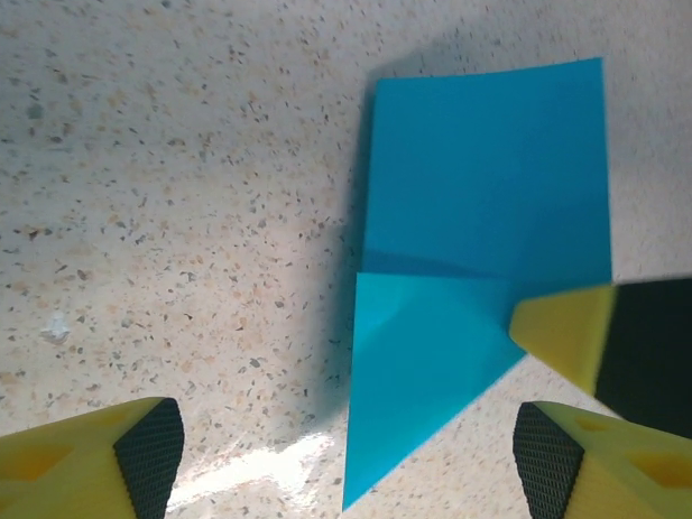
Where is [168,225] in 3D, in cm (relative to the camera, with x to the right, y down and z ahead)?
(-6.6, -1.3, 16.2)

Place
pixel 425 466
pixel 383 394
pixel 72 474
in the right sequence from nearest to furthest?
pixel 72 474 → pixel 383 394 → pixel 425 466

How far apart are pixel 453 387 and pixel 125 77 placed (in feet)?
0.549

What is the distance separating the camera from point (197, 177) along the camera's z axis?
169mm

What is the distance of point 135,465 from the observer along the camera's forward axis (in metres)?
0.076

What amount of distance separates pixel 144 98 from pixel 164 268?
0.205ft

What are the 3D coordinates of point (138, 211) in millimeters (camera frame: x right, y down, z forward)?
(-75, -17, 156)

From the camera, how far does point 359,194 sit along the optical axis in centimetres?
21.4

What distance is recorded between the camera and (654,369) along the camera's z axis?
0.124 meters

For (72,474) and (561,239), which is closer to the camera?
(72,474)

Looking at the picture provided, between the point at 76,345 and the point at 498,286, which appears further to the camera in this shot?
the point at 498,286

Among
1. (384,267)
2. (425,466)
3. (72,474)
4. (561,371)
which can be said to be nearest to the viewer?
(72,474)

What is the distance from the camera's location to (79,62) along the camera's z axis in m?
0.146

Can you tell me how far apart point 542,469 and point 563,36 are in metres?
0.339

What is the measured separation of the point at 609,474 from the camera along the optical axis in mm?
63

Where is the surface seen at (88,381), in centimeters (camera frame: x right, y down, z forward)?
(-8.8, 4.2, 14.7)

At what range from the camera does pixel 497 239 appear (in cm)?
18.8

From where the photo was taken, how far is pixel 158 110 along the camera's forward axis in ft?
0.526

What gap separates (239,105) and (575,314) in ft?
0.485

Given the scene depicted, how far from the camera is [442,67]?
0.247 metres

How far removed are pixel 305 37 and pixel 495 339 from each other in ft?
0.506

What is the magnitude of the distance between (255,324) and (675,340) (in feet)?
0.473

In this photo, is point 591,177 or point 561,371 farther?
point 591,177
